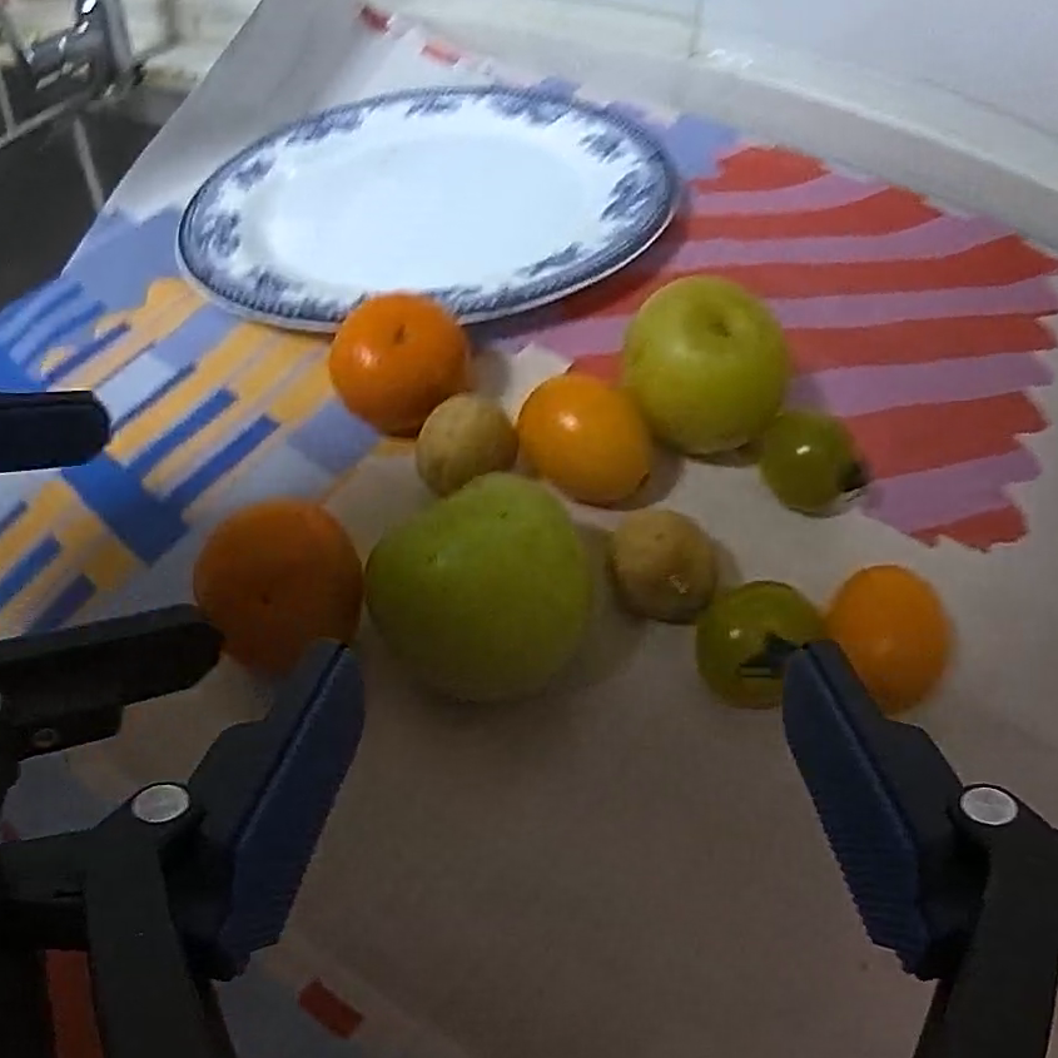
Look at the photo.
<question>If the faucet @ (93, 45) were pushed to the left in the image, would it end up nearer the photo's centre?</question>
<answer>no</answer>
<question>If this photo were rotated 180 degrees, would the faucet end up left of centre?</question>
<answer>no</answer>
